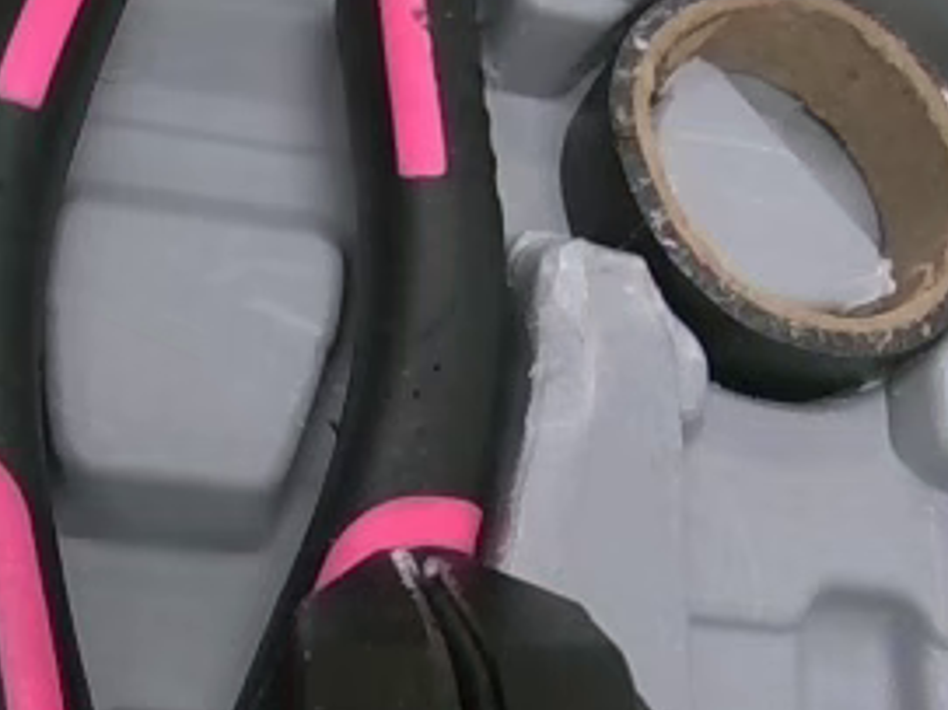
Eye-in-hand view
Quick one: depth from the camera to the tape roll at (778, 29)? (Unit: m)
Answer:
0.136
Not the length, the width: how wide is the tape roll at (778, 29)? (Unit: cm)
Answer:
4.2
